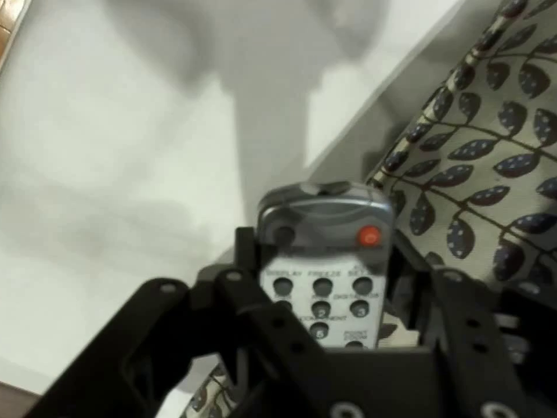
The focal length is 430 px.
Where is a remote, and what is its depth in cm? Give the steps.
Position in the image: (325, 222)
Edge pixels: (261, 257), (386, 269)
Size in the image = √((386 − 261)² + (269 − 257)²) = 126 px
Real size ≈ 4.3 cm
Depth = focal length × real size / size in the image = 430 × 4.3 / 126 = 14.7 cm
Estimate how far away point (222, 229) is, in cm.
32.8
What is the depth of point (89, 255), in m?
0.326
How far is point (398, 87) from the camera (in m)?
0.296
